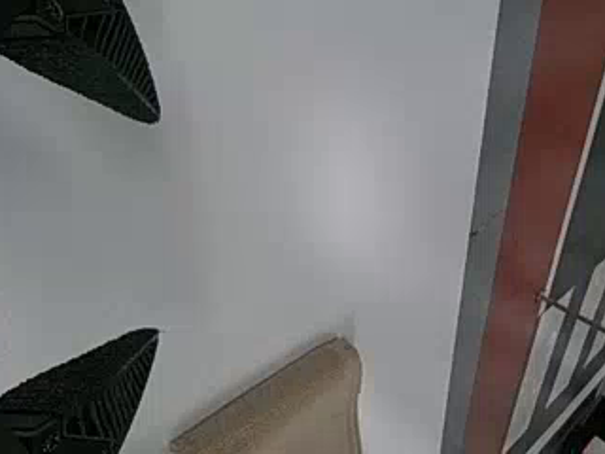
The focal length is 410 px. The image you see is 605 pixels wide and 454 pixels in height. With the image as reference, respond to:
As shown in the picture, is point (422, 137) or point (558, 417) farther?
point (558, 417)

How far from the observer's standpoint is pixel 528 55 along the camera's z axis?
1789 millimetres

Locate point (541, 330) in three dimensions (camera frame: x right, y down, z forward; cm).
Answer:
(211.3, 91.2, 350.2)

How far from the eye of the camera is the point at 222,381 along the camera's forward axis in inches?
13.09

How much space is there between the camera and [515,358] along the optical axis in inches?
133.64

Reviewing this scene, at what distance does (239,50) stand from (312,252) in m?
0.16

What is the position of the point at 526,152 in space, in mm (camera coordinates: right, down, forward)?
(1199, -399, 2124)

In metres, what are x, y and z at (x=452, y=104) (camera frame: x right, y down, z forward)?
(0.136, -0.110, 0.362)

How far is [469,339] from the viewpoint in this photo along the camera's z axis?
267.5 centimetres

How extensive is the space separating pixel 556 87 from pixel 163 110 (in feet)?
7.84

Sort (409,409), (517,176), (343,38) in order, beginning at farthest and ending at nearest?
(517,176) > (409,409) > (343,38)

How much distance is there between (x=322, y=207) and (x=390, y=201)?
78mm

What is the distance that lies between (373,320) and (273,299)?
5.61 inches

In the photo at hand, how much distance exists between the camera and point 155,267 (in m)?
0.26

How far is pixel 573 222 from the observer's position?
9.719 feet

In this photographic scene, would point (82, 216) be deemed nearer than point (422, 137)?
Yes

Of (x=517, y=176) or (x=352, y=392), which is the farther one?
(x=517, y=176)

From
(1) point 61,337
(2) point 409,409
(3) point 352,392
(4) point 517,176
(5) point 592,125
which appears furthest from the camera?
(5) point 592,125

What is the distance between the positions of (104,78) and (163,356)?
0.21 m

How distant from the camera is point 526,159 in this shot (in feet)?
7.07

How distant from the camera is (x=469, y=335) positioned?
104.19 inches

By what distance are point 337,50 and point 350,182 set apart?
0.10 metres

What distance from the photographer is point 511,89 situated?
5.954ft
